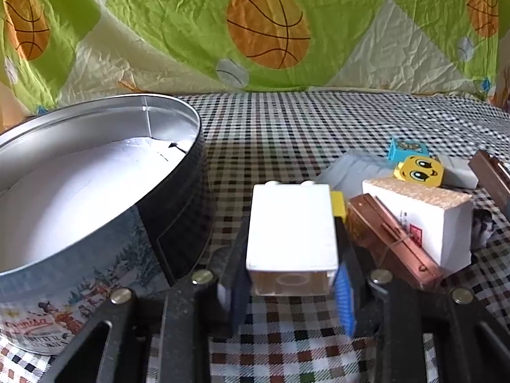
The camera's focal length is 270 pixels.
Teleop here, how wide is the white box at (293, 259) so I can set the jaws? 3.1 centimetres
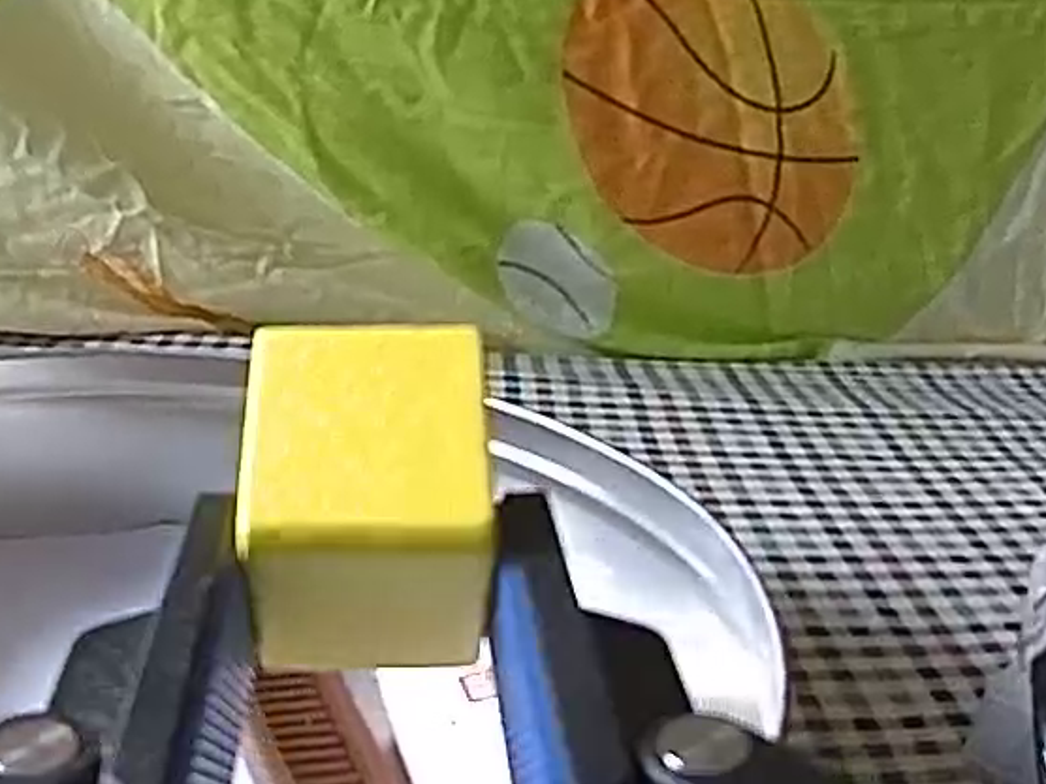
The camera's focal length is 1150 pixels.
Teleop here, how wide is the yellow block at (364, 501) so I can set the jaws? 2.4 centimetres
